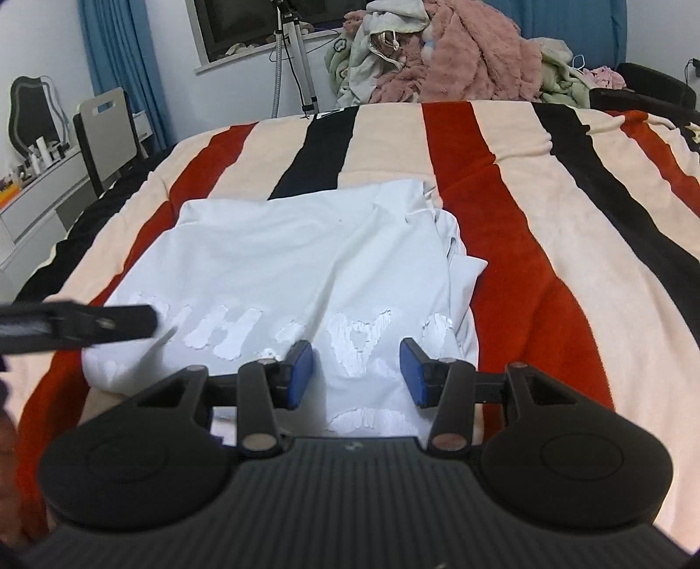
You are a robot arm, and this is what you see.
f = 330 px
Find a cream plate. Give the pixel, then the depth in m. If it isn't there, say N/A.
N/A

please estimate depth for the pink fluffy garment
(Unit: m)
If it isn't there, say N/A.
0.807

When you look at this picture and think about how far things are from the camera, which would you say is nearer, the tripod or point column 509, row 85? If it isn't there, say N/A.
point column 509, row 85

